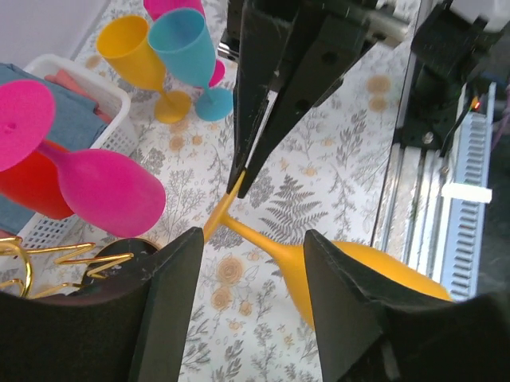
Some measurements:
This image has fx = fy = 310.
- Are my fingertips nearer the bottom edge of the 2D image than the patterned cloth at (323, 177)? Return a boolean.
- True
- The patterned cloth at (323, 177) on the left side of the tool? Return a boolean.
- False
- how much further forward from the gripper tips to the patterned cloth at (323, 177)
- 24.6 cm
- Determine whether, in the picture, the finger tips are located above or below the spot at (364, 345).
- Above
